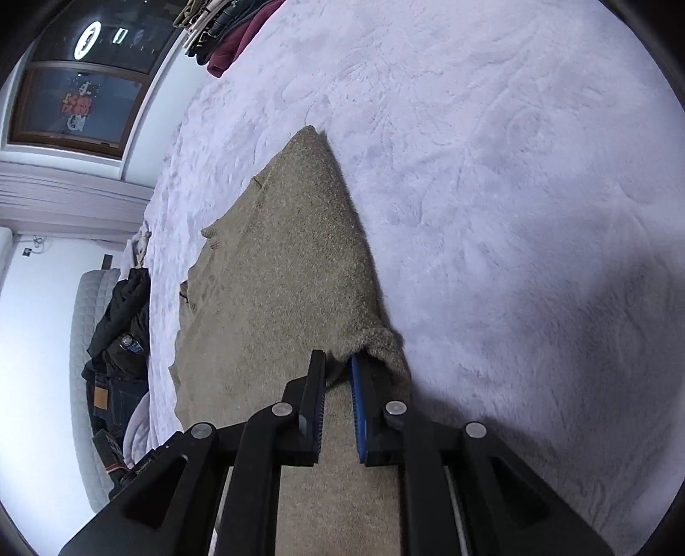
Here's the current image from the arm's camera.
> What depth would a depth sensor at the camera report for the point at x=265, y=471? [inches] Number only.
2
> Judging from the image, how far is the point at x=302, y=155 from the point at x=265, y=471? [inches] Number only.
7
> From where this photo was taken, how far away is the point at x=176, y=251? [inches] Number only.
18
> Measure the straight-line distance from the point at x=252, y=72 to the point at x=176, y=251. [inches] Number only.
15
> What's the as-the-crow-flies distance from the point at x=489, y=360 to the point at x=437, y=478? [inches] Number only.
2
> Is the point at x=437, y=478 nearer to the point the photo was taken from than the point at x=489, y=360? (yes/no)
Yes
